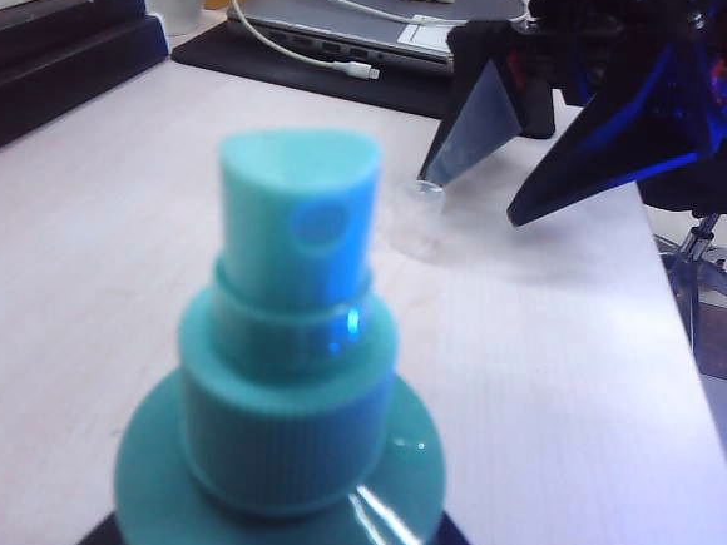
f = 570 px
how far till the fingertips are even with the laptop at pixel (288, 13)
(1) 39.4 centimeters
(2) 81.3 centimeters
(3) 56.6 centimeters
1
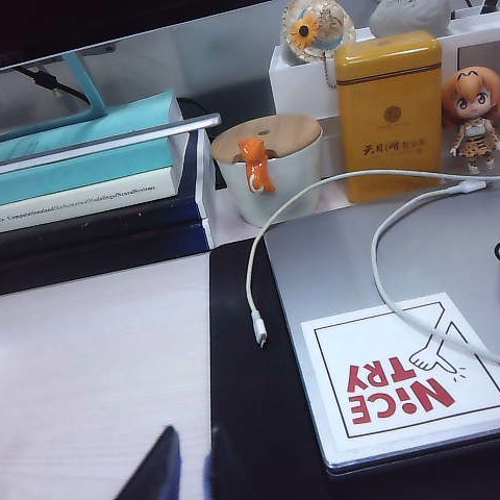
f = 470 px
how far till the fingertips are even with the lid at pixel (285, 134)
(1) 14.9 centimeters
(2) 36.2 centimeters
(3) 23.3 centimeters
2
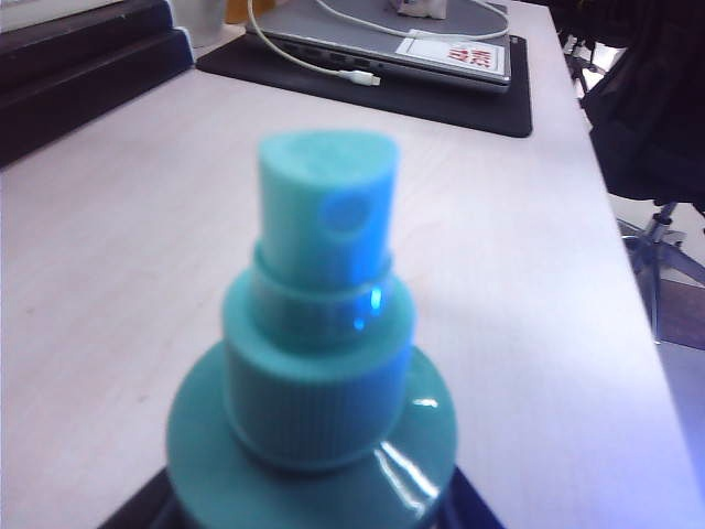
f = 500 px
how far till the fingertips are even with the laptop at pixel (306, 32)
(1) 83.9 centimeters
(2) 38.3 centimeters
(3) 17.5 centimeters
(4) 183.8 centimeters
2
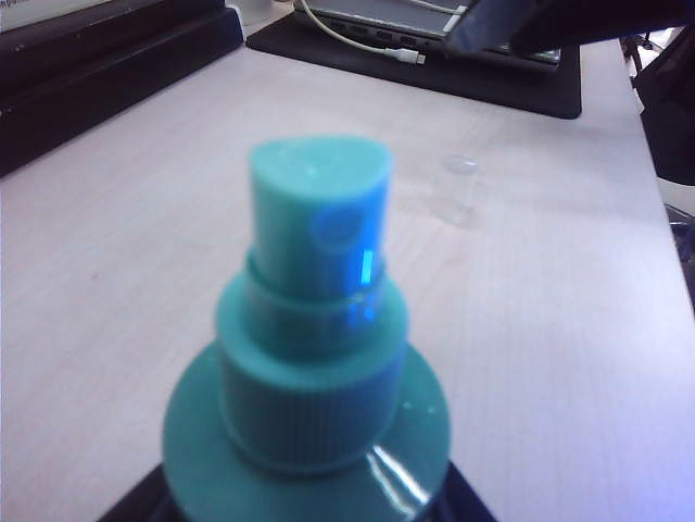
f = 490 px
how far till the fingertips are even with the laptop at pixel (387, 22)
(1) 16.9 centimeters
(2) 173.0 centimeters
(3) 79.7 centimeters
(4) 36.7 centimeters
4
